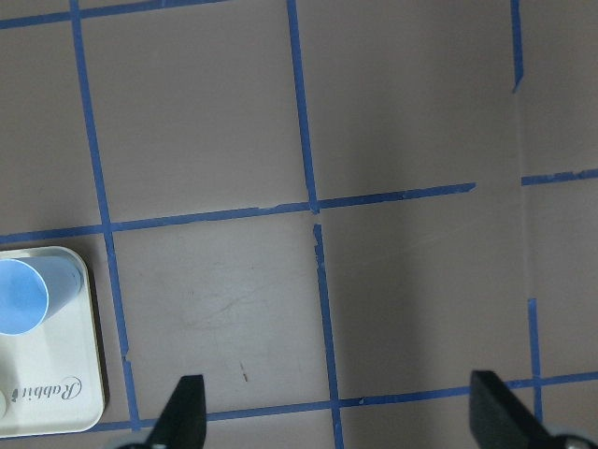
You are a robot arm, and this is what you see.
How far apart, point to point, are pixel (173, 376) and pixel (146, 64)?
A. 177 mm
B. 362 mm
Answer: B
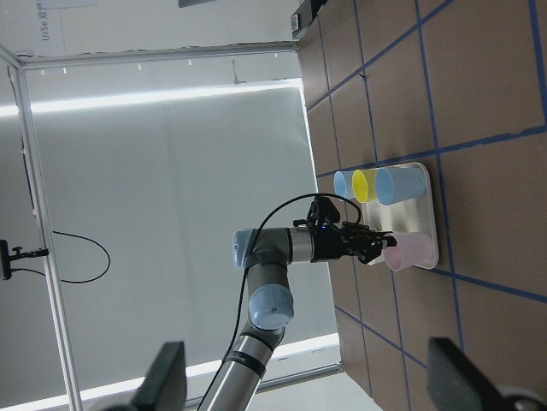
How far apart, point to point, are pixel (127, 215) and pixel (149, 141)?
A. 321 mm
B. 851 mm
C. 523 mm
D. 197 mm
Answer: A
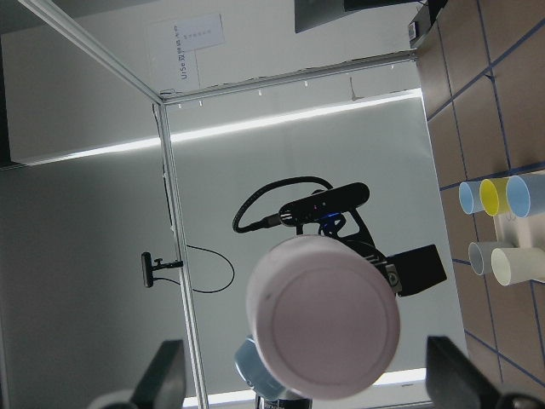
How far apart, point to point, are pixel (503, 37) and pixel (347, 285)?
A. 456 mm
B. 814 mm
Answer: B
